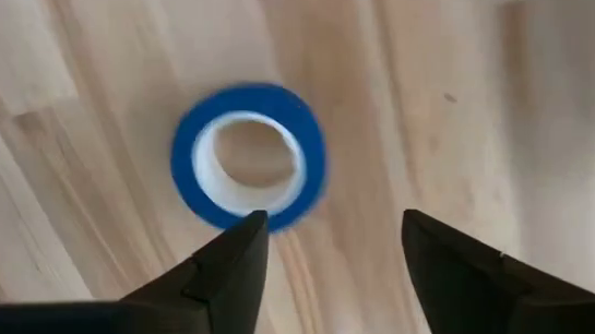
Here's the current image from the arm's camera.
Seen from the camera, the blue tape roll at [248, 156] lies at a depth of 16 centimetres.
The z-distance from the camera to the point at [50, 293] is 20 centimetres.
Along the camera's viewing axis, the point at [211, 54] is 15 centimetres out.
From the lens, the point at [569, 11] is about 14 centimetres away.
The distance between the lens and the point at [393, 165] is 16 centimetres.
